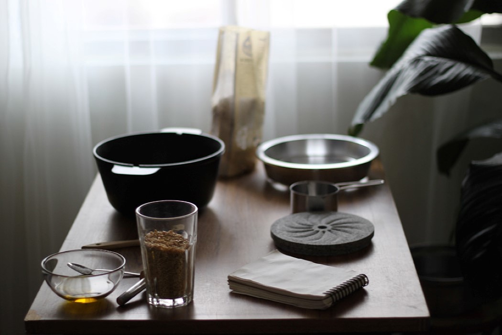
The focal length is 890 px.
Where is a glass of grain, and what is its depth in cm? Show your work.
Location: (168, 250)
Edges: (166, 200), (170, 307)
Apparent span = sqrt((170 - 166)**2 + (307 - 200)**2) = 107 px
Actual span ~ 15.2 cm
Depth = focal length * actual span / apparent span = 890 * 15.2 / 107 = 126.4 cm
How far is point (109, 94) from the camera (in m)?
2.149
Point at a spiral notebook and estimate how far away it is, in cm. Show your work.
Location: (295, 281)
Edges: (228, 276), (365, 285)
Apparent span = sqrt((365 - 228)**2 + (285 - 276)**2) = 137 px
Actual span ~ 20.2 cm
Depth = focal length * actual span / apparent span = 890 * 20.2 / 137 = 131.2 cm
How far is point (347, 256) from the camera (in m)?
1.421
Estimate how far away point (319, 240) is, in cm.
143.8
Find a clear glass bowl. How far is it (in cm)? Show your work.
Location: (80, 281)
Edges: (43, 276), (123, 271)
Apparent span = sqrt((123 - 43)**2 + (276 - 271)**2) = 80 px
Actual span ~ 11.4 cm
Depth = focal length * actual span / apparent span = 890 * 11.4 / 80 = 126.8 cm
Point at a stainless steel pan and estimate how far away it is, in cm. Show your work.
Location: (317, 158)
Edges: (259, 159), (377, 155)
Apparent span = sqrt((377 - 259)**2 + (159 - 155)**2) = 118 px
Actual span ~ 24.6 cm
Depth = focal length * actual span / apparent span = 890 * 24.6 / 118 = 185.5 cm
